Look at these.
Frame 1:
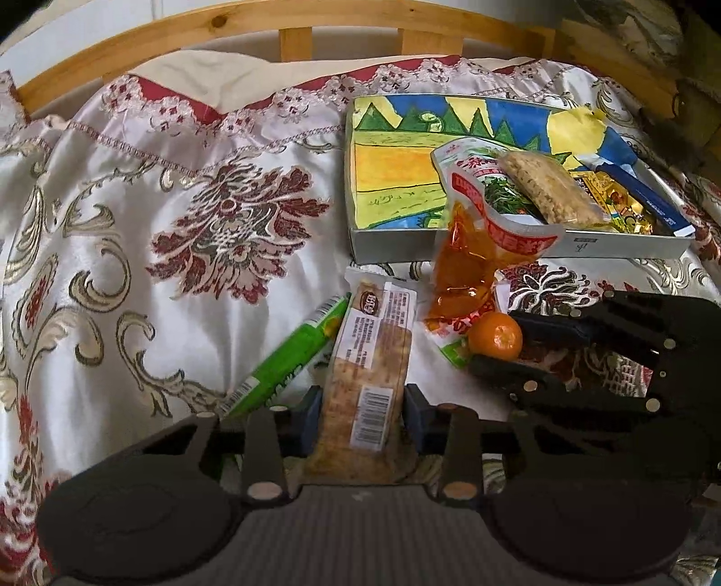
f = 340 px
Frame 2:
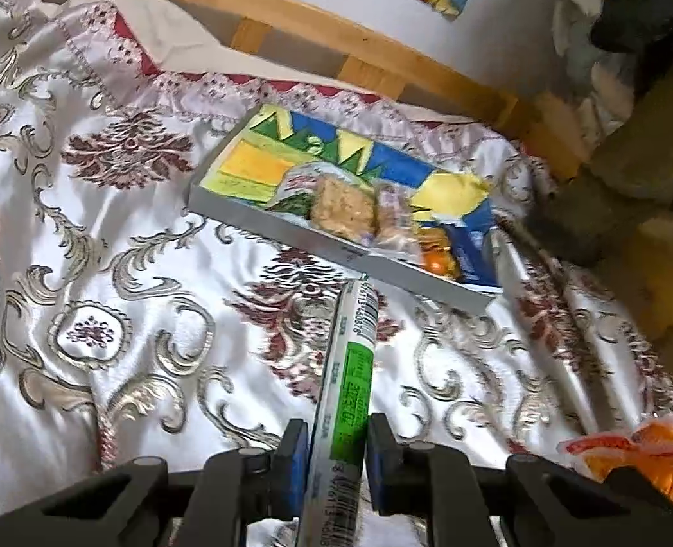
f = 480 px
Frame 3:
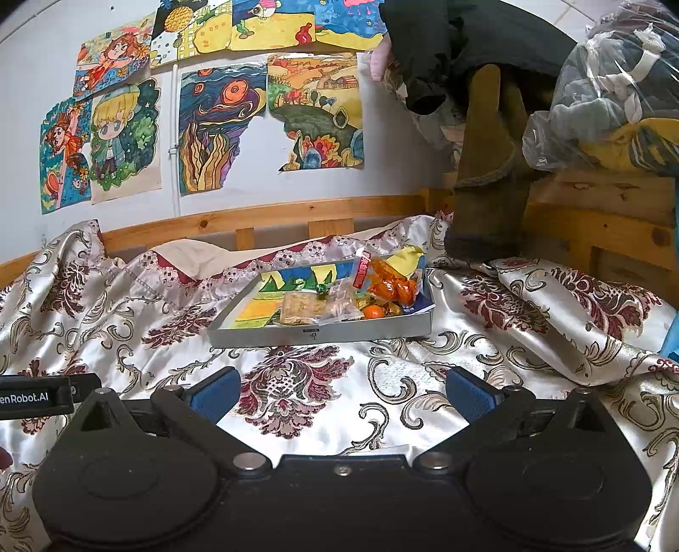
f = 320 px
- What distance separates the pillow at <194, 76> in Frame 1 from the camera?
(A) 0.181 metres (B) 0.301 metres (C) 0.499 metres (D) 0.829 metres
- B
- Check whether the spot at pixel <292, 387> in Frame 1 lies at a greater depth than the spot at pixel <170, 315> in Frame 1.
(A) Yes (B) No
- B
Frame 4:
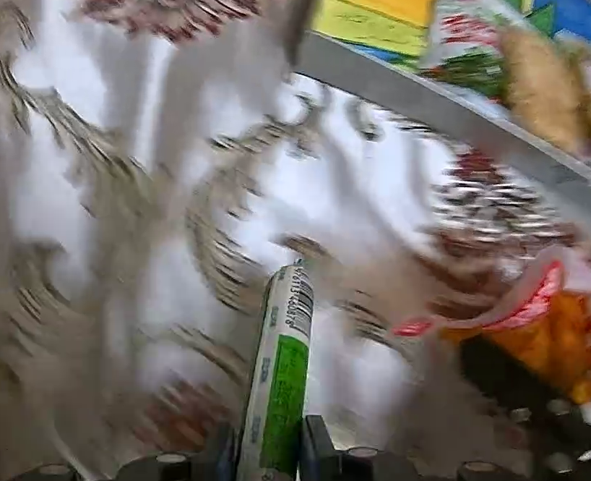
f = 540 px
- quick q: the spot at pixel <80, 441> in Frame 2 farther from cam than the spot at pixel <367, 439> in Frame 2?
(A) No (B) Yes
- B
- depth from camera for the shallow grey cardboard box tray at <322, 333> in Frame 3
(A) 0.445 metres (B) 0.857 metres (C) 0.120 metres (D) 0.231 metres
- A
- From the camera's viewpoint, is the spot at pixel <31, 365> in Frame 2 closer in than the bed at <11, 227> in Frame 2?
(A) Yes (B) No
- A
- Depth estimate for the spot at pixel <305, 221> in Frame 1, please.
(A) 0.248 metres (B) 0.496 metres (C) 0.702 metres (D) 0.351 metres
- A
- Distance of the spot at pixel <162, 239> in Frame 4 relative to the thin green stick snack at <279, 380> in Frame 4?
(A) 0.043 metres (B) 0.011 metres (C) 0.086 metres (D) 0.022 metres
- C
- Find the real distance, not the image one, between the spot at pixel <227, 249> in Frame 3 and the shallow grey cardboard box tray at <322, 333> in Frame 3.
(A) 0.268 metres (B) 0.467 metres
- B
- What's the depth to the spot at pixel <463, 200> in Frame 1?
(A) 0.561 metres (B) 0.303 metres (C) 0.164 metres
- C
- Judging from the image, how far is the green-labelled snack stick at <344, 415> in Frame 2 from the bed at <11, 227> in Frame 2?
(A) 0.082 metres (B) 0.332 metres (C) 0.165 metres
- B
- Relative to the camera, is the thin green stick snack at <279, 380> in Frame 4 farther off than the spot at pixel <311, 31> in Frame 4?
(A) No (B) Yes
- A
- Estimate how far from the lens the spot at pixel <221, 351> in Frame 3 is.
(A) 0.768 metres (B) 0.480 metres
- B
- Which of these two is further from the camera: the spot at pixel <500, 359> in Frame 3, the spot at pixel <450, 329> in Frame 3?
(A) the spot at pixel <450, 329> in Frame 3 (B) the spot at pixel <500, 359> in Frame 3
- A
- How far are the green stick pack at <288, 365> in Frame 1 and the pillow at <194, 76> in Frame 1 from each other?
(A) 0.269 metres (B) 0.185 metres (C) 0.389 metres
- C
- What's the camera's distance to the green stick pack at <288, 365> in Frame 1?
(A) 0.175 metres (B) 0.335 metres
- A
